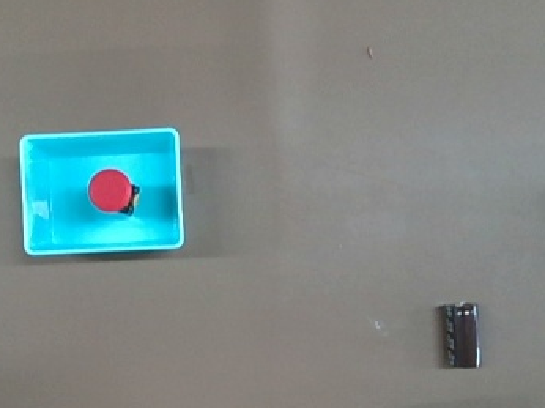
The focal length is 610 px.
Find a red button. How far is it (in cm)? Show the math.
Location: (111, 189)
Edges: (88, 190), (133, 190)
Size in the image = 133 − 88 = 45 px
True size ≈ 3.9 cm
Distance = focal length × true size / size in the image = 610 × 3.9 / 45 = 52.9 cm
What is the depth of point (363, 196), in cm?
61.2
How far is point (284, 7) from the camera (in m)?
0.62
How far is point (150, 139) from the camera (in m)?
0.57
